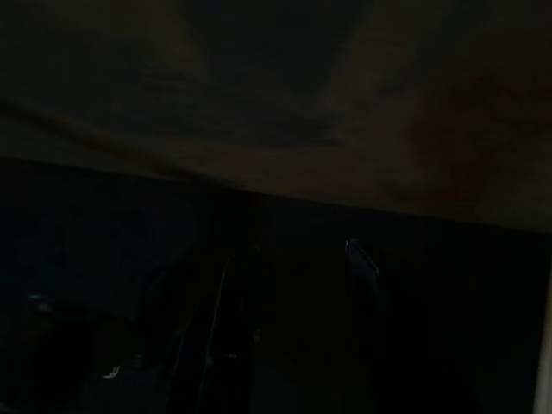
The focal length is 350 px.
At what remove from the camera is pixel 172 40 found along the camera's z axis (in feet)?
0.280

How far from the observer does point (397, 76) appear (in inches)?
3.40

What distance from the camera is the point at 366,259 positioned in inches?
4.00

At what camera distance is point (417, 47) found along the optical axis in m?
0.074

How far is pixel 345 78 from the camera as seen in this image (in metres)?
0.092

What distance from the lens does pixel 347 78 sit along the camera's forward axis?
91 mm

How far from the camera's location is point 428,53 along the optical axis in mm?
76
